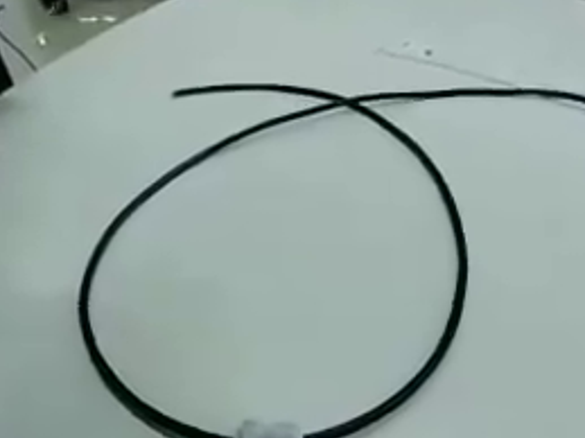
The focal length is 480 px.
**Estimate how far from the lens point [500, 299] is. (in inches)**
10.7

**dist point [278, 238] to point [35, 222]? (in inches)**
8.1

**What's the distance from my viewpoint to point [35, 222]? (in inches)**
13.9

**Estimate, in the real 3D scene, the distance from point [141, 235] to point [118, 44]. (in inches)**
17.6

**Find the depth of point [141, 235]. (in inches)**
13.0

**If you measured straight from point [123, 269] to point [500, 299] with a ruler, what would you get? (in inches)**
9.7

